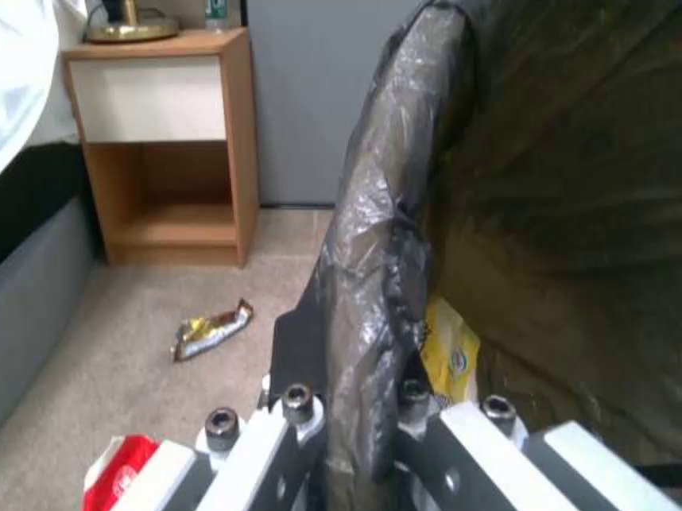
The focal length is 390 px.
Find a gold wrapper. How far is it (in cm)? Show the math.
Position in the image: (198, 334)
Endpoints: (173, 345), (253, 309)
Apparent size = √((253 − 173)² + (345 − 309)²) = 88 px
True size ≈ 19.1 cm
Distance from the camera = focal length × true size ÷ apparent size = 390 × 19.1 ÷ 88 = 84.6 cm
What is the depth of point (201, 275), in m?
1.050
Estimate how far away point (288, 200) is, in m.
1.323
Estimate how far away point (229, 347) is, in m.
0.850
